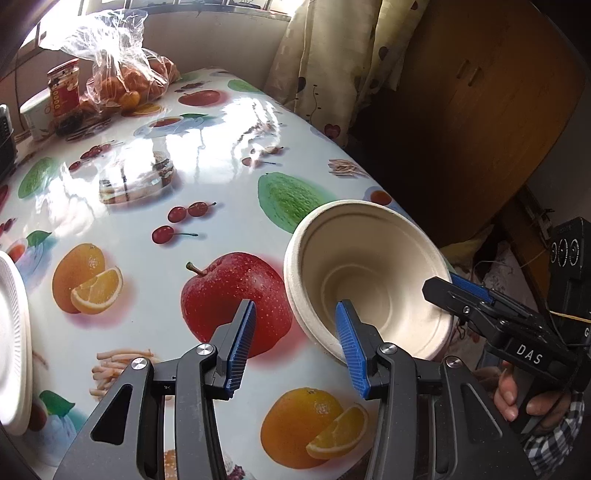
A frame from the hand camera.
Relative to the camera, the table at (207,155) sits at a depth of 24.7 cm.
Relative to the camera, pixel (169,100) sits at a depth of 31.5 cm.
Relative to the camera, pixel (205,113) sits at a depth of 30.6 cm.
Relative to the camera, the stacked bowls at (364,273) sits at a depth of 18.6 cm.
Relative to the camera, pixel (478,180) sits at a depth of 60.4 cm.
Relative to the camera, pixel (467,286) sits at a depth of 15.8 cm.
